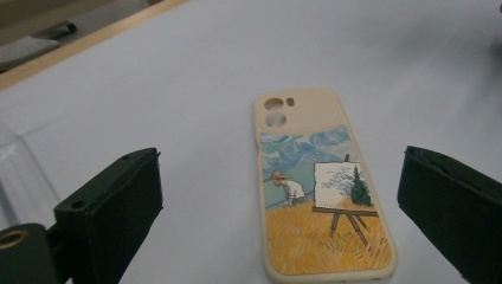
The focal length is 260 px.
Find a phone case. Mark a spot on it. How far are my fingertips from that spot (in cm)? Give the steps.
Where the fingertips would meet: pixel (273, 158), depth ≈ 11.4 cm
Phone case: pixel (328, 245), depth ≈ 15.7 cm
Forward = object depth − fingertip depth = 15.7 − 11.4 = 4.3 cm
Right of the fingertips ≈ 3.8 cm
Down from the fingertips ≈ 5.6 cm
Total distance = √(forward² + right² + down²) = √(4.3² + 3.8² + 5.6²) = 8.0 cm
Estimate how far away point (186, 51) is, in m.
0.34
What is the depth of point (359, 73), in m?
0.28
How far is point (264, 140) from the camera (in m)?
0.22
